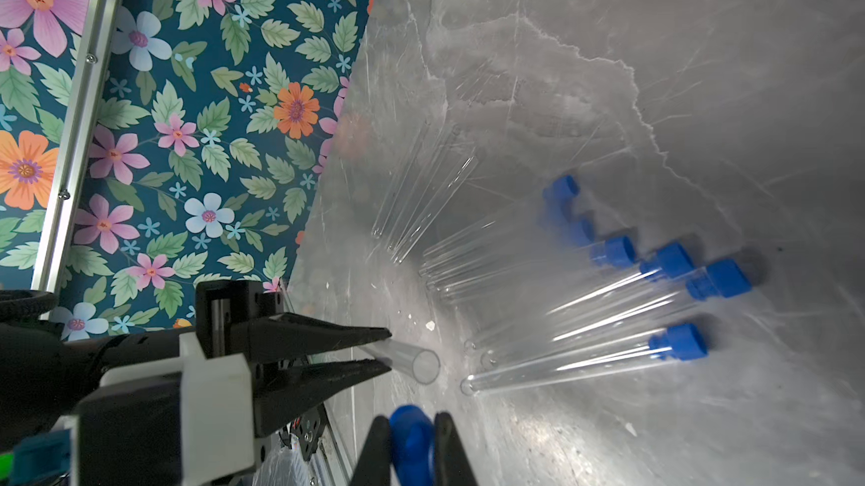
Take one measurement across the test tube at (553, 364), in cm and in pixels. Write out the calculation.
Actual size ≈ 15.8 cm
Endpoints: (463, 380), (703, 339)
Size in the image = √((703 - 463)² + (380 - 339)²) = 243 px
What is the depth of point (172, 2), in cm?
56.9
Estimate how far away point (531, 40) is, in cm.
28.9
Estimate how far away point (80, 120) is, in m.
0.54
